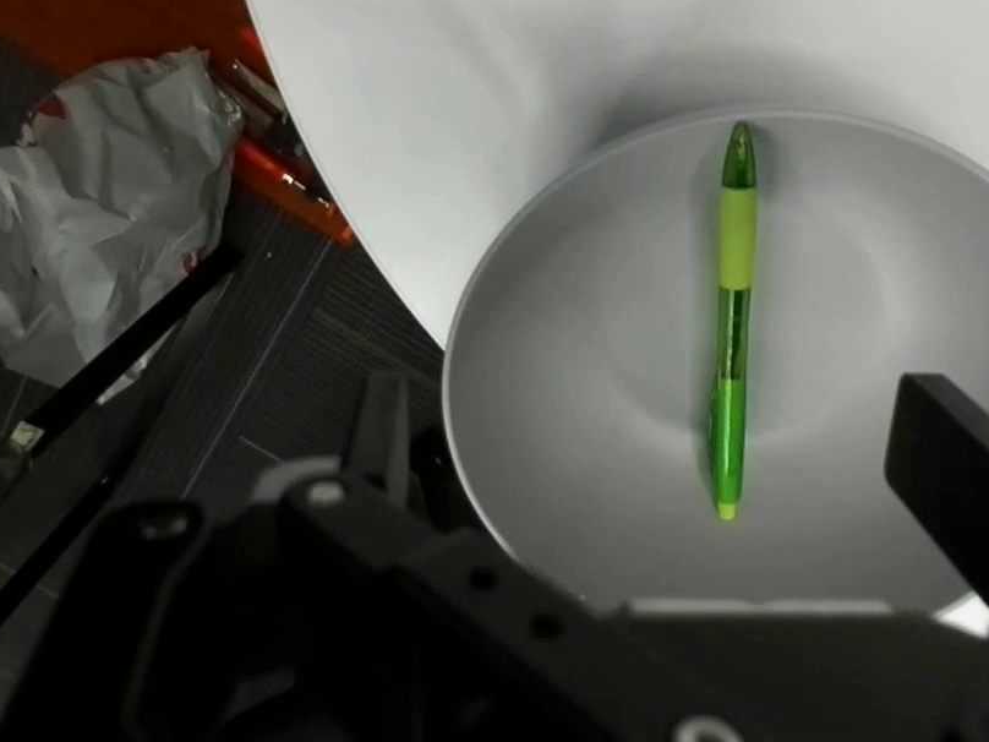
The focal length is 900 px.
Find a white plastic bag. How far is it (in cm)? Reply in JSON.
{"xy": [108, 186], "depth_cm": 89.2}
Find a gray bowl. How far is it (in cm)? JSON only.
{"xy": [913, 274], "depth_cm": 28.5}
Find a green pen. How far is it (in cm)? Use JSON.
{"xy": [739, 174], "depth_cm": 26.3}
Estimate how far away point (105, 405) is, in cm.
130.7
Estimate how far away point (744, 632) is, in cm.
9.3
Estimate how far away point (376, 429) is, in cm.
13.4
